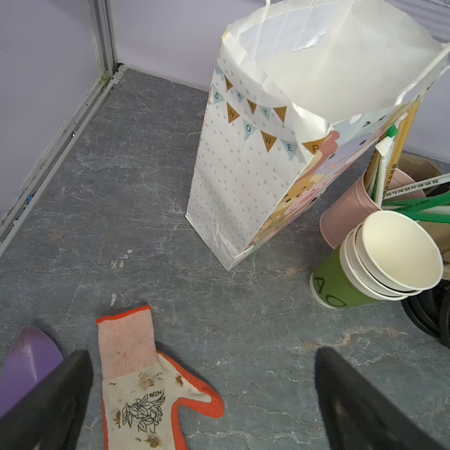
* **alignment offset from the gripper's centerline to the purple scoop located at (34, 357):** 19 cm to the left, 18 cm down
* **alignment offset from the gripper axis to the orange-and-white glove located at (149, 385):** 5 cm to the left, 20 cm down
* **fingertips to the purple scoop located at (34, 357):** 29 cm
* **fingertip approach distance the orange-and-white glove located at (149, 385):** 12 cm
